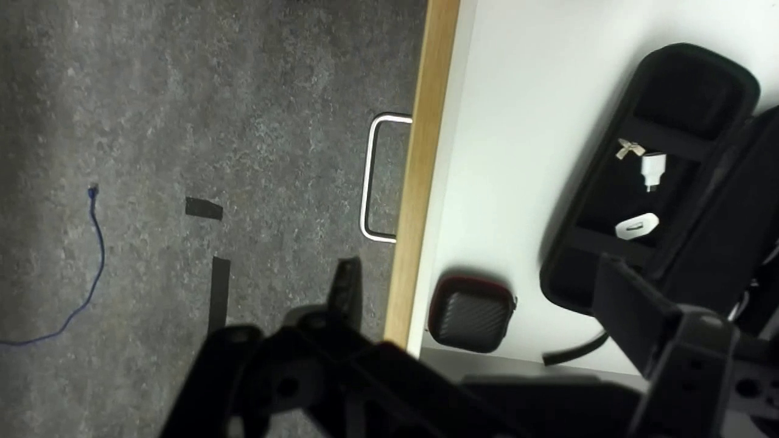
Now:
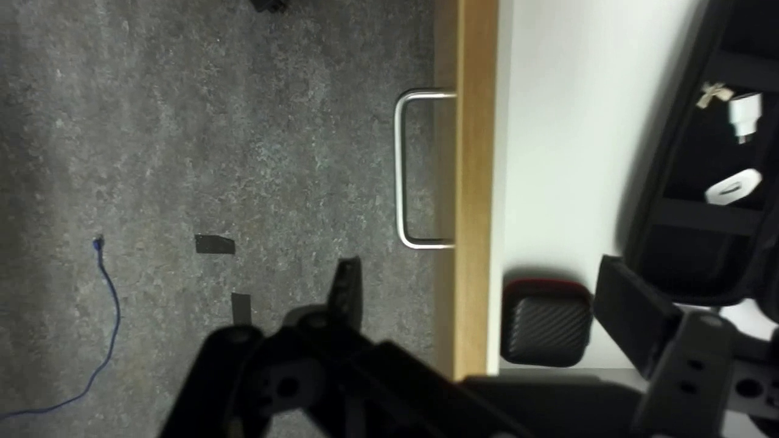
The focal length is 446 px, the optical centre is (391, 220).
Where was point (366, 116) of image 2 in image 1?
[363, 109]
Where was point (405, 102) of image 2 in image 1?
[379, 122]
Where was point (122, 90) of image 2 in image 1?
[134, 49]
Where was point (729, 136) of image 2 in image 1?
[640, 184]
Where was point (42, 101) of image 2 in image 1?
[56, 48]
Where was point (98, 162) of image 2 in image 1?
[103, 115]
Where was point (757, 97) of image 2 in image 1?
[663, 156]
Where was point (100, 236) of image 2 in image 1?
[95, 185]
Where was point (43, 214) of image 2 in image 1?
[43, 156]
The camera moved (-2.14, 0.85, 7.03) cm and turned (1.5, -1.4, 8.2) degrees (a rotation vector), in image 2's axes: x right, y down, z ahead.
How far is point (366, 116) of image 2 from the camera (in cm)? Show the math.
In image 1: (363, 109)
Lens distortion: small
Without the rotation = (363, 109) rotated by (-1.5, 1.4, -8.2) degrees = (359, 126)
Shift in y = 126 - 116 = 10 px
Pixels from centre = 126 - 220 = -94 px
Depth = (focal length * move down - pixels from centre * move ahead) / shift = (446 * 0.85 - (-94) * 7.03) / 10 = (379.1 - (-660.82)) / 10 = 1039.92 / 10 = 104.0 cm
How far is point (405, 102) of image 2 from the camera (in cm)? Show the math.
In image 1: (379, 122)
Lens distortion: small
Without the rotation = (379, 122) rotated by (-1.5, 1.4, -8.2) degrees = (377, 136)
Shift in y = 136 - 102 = 34 px
Pixels from centre = 136 - 220 = -84 px
Depth = (focal length * move down - pixels from centre * move ahead) / shift = (446 * 0.85 - (-84) * 7.03) / 34 = (379.1 - (-590.52)) / 34 = 969.62 / 34 = 28.5 cm
